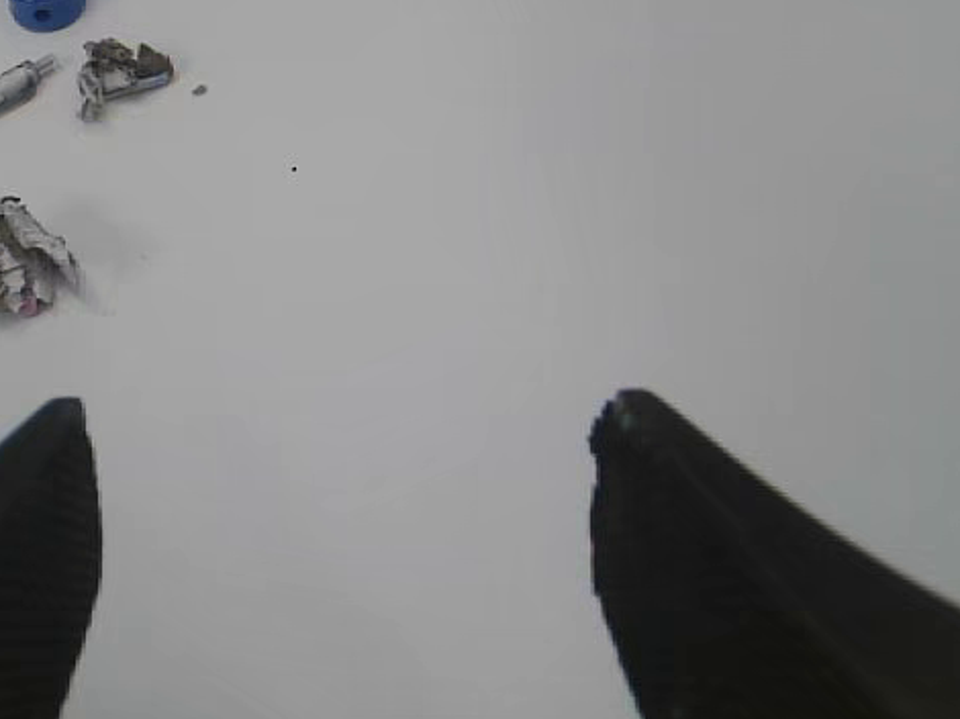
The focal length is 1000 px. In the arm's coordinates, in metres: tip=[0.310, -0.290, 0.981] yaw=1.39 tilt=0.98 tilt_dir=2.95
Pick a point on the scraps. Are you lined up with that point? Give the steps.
Scraps: pixel (23, 258)
Where the gripper would land if lowered straight down: (328, 673)
Offset right in the picture ~ -0.113 m
Offset up in the picture ~ 0.145 m
Picture right, in the arm's axes = (cos(yaw), sin(yaw)) = (cos(1.39), sin(1.39)) = (0.180, 0.984)
Picture up, in the arm's axes = (-sin(yaw), cos(yaw)) = (-0.984, 0.180)
Move = offset right * picture right + offset up * picture up = -0.113 * (0.180, 0.984) + 0.145 * (-0.984, 0.180) = (-0.163, -0.085) m
Goal = tip + move = (0.310, -0.290) + (-0.163, -0.085) = (0.147, -0.375) m
Distance to move = sqrt((-0.163)**2 + (-0.085)**2) = 0.184 m
Lined up (within 0.02 m)? 0.184 >= 0.02, so no
